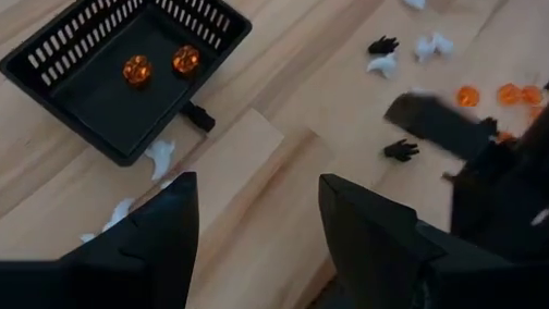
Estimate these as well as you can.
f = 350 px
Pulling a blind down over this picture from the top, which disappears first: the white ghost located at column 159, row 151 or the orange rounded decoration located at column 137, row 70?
the orange rounded decoration
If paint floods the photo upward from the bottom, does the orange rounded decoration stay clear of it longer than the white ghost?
yes
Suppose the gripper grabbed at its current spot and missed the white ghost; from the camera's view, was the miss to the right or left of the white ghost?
right
